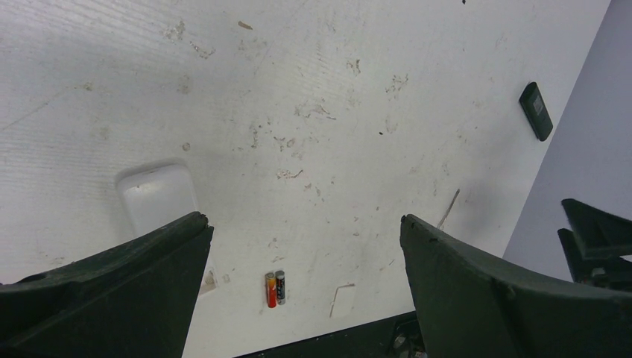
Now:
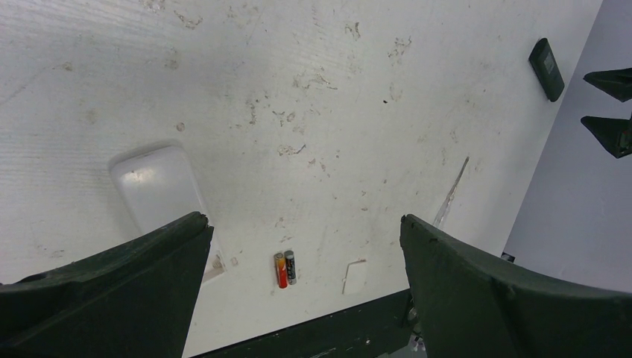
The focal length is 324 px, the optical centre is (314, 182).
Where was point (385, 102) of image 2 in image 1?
[381, 134]
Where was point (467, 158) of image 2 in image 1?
[458, 190]
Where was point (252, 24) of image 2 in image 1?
[260, 57]
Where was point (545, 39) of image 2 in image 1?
[535, 83]
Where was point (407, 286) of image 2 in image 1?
[394, 312]
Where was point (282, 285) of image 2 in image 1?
[271, 304]
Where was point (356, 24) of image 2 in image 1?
[357, 61]
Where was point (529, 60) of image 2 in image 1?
[519, 101]
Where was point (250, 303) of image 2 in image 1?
[239, 321]
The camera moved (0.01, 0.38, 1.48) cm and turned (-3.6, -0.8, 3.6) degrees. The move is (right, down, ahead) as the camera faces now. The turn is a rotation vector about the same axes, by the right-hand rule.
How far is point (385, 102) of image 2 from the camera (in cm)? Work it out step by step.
Match in image 1: (381, 134)
Lens distortion: small
Without the rotation = (381, 134) rotated by (3.6, 0.8, -3.6) degrees = (383, 108)
Disparity in y = 108 - 102 = 6 px, too small to triangulate
Depth ≈ 37.0 cm
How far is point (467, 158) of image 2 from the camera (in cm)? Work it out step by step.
Match in image 1: (458, 190)
Lens distortion: small
Without the rotation = (458, 190) rotated by (3.6, 0.8, -3.6) degrees = (463, 160)
Disparity in x = 463 - 467 = -4 px, too small to triangulate
Depth ≈ 51.6 cm
